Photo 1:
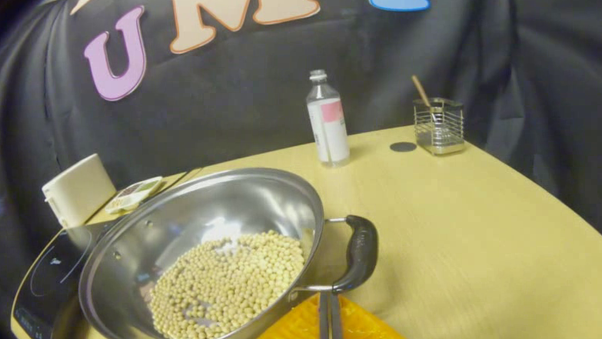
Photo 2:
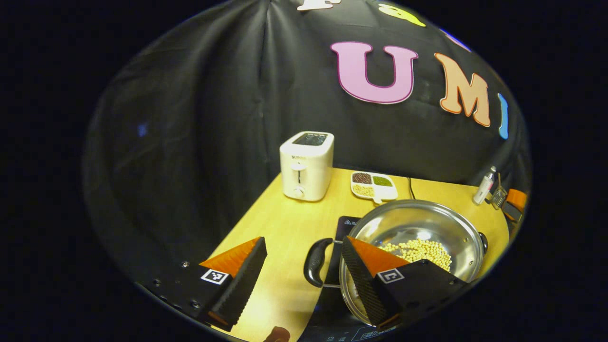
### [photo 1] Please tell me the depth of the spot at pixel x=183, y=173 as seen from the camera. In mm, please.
653 mm

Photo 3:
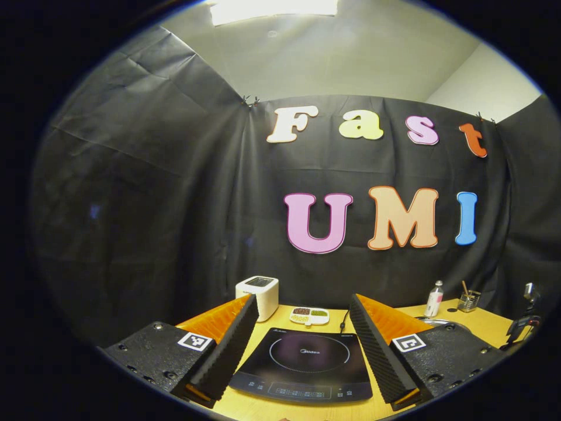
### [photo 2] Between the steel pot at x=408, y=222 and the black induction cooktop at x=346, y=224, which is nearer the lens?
the steel pot

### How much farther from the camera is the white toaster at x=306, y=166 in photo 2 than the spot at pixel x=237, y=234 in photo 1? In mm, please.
59 mm

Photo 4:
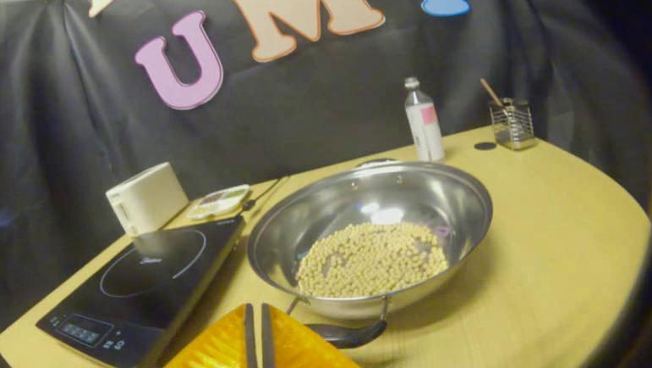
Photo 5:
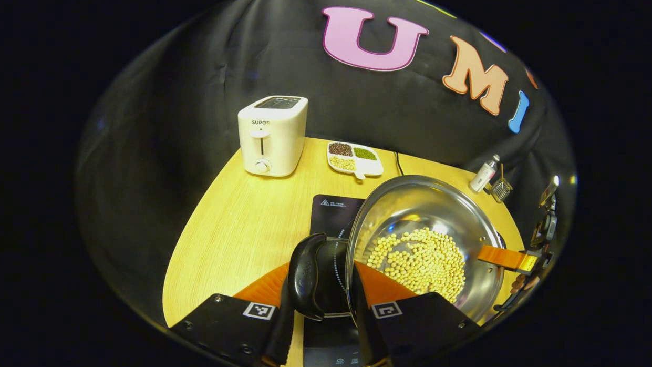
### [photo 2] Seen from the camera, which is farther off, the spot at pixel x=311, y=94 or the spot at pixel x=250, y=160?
the spot at pixel x=250, y=160

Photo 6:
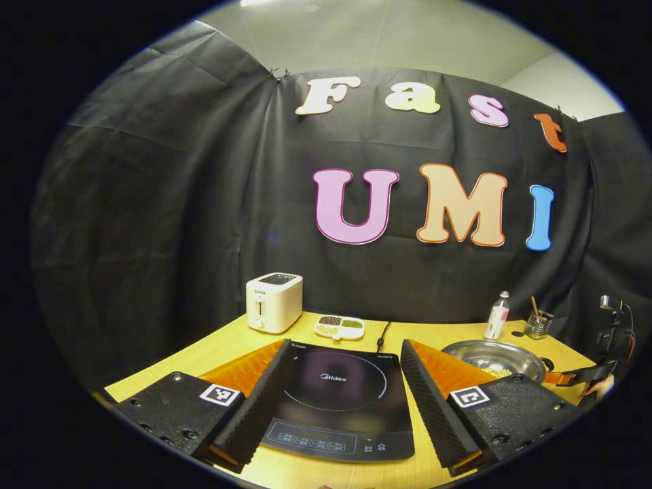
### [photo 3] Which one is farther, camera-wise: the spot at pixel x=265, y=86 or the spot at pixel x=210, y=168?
the spot at pixel x=265, y=86

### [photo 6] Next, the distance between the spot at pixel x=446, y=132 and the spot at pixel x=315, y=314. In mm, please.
880 mm

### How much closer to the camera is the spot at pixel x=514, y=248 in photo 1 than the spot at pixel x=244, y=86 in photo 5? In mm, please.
190 mm

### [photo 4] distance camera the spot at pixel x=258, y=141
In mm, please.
731 mm

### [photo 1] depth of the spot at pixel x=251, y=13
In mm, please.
468 mm

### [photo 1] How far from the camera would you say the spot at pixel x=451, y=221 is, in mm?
239 mm

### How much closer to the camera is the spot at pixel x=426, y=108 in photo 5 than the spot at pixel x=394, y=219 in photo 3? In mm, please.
216 mm

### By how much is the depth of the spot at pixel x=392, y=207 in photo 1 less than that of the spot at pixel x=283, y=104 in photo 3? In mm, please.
662 mm

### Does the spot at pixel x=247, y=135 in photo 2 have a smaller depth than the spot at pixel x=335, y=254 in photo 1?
no

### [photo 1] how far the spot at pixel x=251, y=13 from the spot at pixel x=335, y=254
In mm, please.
590 mm

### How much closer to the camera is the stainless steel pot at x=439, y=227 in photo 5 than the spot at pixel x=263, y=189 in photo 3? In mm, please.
623 mm

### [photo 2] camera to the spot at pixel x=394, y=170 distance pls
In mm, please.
536 mm

